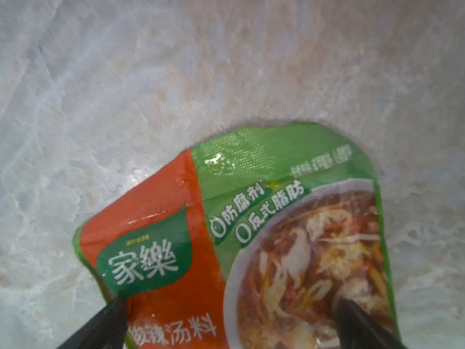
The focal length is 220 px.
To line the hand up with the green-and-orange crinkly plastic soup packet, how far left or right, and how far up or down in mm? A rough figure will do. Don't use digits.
Right by one millimetre, then up by twenty-eight millimetres.
